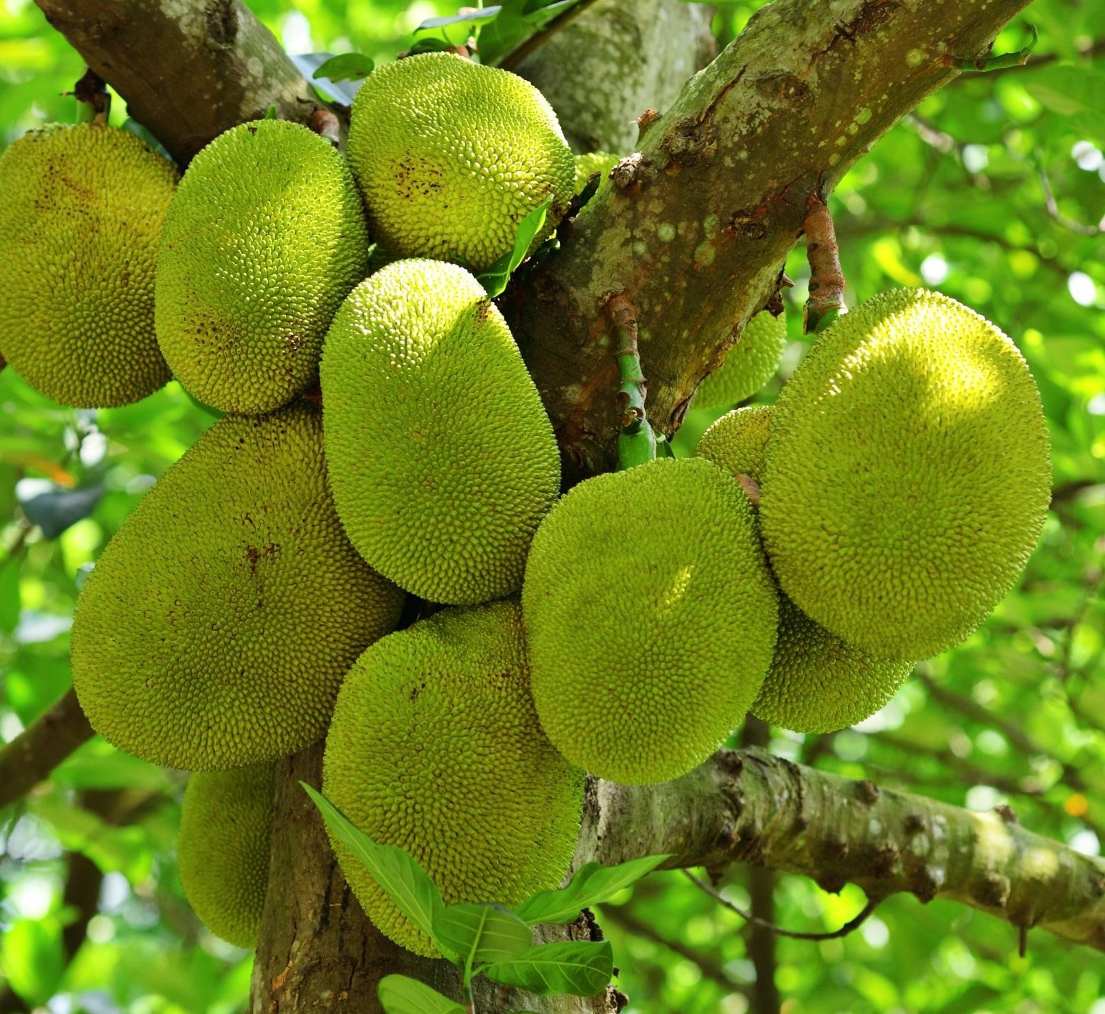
Question: What's the camera's distance to the dark shaded leaf at (62, 508)?
Answer: The dark shaded leaf at (62, 508) is at a depth of 2.19 m.

Question: What's the camera's distance to the green leaf at (388, 868)?
Answer: The green leaf at (388, 868) is at a depth of 1.36 m.

Question: What's the camera's distance to the jackfruit stem at (631, 389)?
Answer: The jackfruit stem at (631, 389) is at a depth of 1.61 m.

Question: What's the camera's distance to the point at (527, 689)?
Answer: The point at (527, 689) is at a depth of 1.51 m.

